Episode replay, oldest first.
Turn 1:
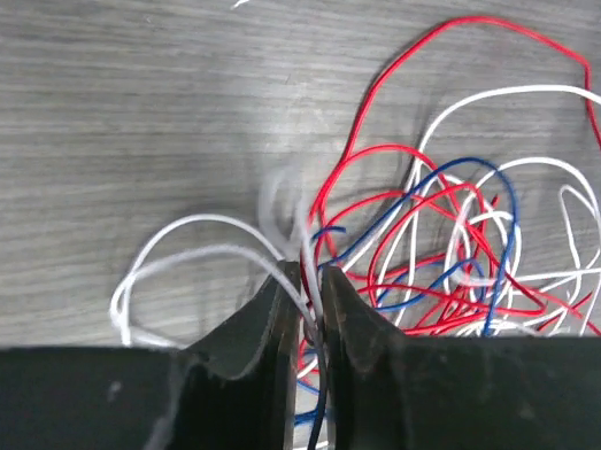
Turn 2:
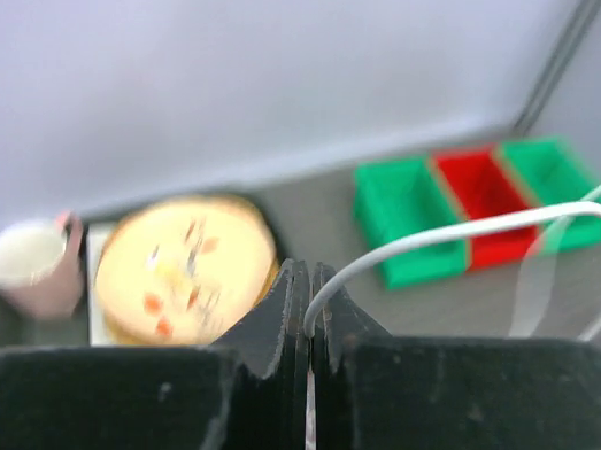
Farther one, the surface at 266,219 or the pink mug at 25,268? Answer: the surface at 266,219
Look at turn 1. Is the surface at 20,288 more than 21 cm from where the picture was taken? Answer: no
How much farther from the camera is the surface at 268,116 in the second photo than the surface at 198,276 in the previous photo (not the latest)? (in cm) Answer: 53.7 cm
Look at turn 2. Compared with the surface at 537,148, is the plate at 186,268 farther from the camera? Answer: no
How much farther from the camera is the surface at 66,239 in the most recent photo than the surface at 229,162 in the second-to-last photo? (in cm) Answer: 38.6 cm
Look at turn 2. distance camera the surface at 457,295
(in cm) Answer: 62.9 cm
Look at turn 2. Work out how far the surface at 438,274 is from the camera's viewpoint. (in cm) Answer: 61.7 cm
